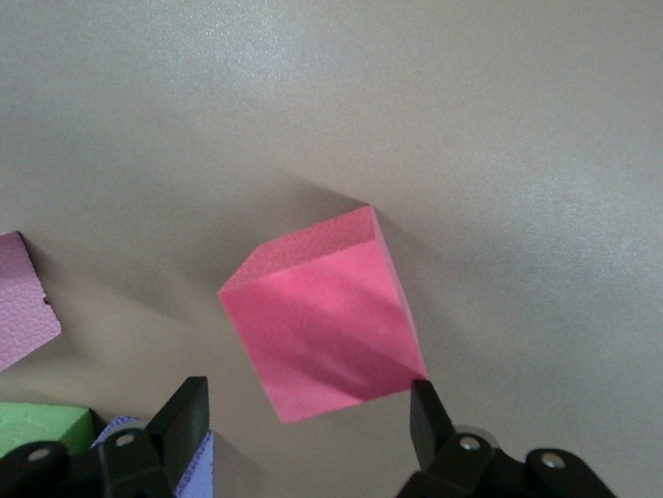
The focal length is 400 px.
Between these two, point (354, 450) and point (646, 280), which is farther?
point (354, 450)

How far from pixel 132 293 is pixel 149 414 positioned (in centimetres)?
7.7

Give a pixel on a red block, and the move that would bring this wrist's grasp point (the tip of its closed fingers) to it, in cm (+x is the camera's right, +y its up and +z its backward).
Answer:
(326,327), offset (0.8, 3.6, 2.1)

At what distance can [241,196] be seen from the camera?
194 mm

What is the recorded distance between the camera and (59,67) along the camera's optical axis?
18.2cm

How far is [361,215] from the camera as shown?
0.177m

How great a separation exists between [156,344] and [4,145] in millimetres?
123

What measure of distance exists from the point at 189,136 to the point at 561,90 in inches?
6.59

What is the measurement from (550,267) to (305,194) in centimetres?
12.4

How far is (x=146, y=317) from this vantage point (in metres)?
0.216

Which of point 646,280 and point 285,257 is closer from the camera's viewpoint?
point 285,257

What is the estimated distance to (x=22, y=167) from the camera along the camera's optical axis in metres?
0.197

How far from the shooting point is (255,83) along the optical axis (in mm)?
179

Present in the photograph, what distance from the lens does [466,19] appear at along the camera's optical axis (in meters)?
0.166

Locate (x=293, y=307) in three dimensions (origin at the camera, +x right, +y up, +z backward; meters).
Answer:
(-0.015, -0.019, -0.142)

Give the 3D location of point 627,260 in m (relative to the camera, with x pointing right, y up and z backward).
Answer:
(0.140, -0.004, -0.190)

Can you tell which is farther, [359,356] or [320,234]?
[320,234]

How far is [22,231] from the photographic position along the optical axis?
20.7cm
